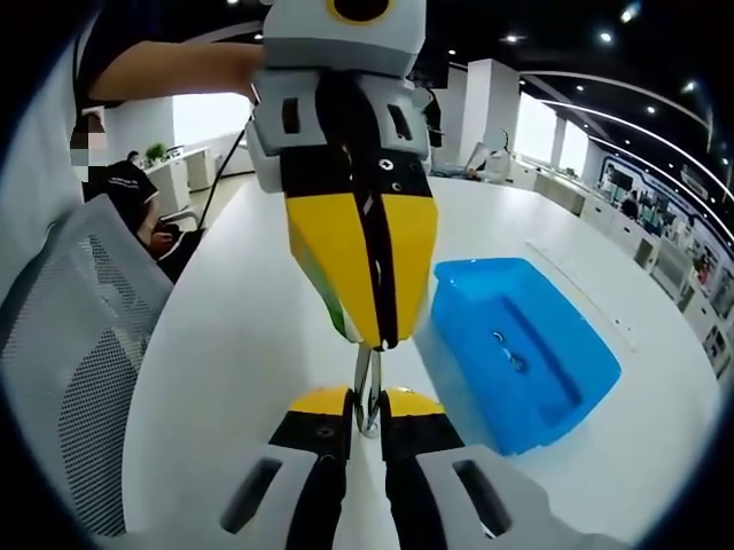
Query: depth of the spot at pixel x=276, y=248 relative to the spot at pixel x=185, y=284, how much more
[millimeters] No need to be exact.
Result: ~75 mm.
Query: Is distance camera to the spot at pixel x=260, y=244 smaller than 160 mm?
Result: No.
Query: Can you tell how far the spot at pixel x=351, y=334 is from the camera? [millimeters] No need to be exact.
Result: ~67 mm.
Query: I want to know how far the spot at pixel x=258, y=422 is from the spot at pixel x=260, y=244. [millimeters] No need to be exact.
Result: ~253 mm.
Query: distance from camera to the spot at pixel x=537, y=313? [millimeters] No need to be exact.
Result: ~209 mm.
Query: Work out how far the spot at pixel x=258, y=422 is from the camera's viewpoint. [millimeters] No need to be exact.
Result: ~133 mm.
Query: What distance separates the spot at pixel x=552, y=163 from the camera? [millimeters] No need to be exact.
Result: ~3882 mm.
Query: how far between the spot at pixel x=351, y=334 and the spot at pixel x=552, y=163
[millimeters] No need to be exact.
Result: ~6279 mm.
